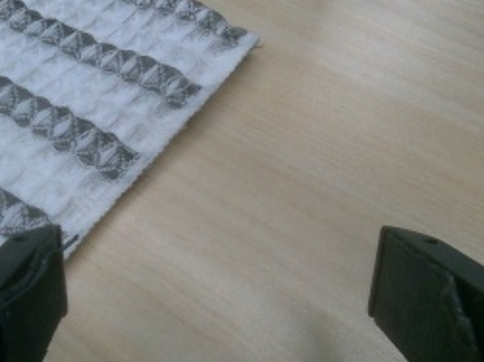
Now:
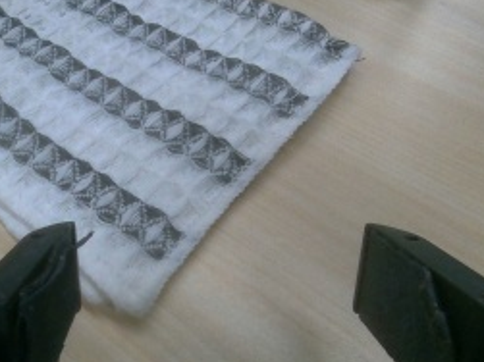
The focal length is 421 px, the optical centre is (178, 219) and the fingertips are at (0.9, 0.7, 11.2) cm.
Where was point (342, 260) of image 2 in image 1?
[231, 253]
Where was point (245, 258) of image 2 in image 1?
[133, 256]
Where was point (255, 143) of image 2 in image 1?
[145, 136]
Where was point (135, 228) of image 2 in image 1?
[16, 230]
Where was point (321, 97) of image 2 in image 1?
[214, 86]
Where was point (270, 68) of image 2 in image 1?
[164, 59]
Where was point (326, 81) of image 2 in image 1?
[220, 70]
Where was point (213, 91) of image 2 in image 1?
[105, 85]
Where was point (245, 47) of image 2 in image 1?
[141, 38]
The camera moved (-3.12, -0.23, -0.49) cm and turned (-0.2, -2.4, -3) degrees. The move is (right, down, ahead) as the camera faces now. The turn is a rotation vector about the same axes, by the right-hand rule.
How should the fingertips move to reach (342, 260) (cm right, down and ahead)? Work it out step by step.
Match in image 1: (231, 253)
Lens distortion: small
Corrected for the turn = (231, 253) rotated by (0.2, 2.4, 3) degrees = (247, 255)
Shift in x = 247 - 342 = -95 px
Pixels from centre = 247 - 178 = 69 px
Depth = (focal length * move right - pixels from centre * move ahead) / shift = (421 * (-3.12) - 69 * (-0.49)) / (-95) = (-1313.52 - (-33.81)) / (-95) = -1279.71 / (-95) = 13.5 cm
Right of the camera = (x - centre x) * depth / focal length = (342 - 178) * 13.5 / 421 = 5.3 cm
Down from the camera = (y - centre y) * depth / focal length = (260 - 219) * 13.5 / 421 = 1.3 cm
Offset = (right, down, depth) - fingertips = (5.3, 1.3, 13.5) - (0.9, 0.7, 11.2) = (4.4, 0.6, 2.3) cm
Would closing now pinch that exact spot? no
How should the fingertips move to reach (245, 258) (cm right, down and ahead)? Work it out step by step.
Match in image 1: (133, 256)
Lens distortion: small
Corrected for the turn = (133, 256) rotated by (0.2, 2.4, 3) degrees = (149, 252)
Shift in x = 149 - 245 = -96 px
Pixels from centre = 149 - 178 = -29 px
Depth = (focal length * move right - pixels from centre * move ahead) / shift = (421 * (-3.12) - (-29) * (-0.49)) / (-96) = (-1313.52 - 14.21) / (-96) = -1327.73 / (-96) = 13.8 cm
Right of the camera = (x - centre x) * depth / focal length = (245 - 178) * 13.8 / 421 = 2.2 cm
Down from the camera = (y - centre y) * depth / focal length = (258 - 219) * 13.8 / 421 = 1.3 cm
Offset = (right, down, depth) - fingertips = (2.2, 1.3, 13.8) - (0.9, 0.7, 11.2) = (1.3, 0.6, 2.6) cm
Would closing now pinch that exact spot? no
